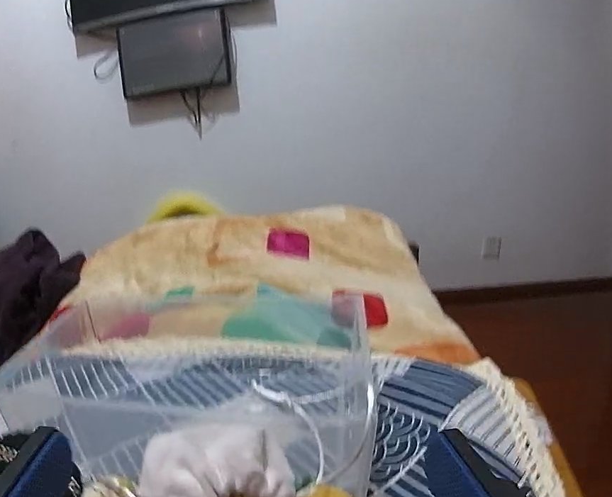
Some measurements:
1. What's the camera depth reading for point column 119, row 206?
5.2 ft
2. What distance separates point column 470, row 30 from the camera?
5.0 ft
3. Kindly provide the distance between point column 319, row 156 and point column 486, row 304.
3.2 ft
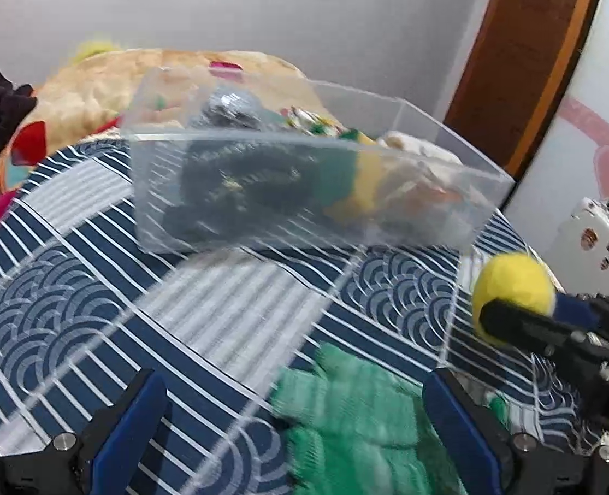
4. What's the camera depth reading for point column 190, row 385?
0.4 ft
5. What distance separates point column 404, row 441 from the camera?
0.3 ft
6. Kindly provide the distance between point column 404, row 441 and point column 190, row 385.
0.3 ft
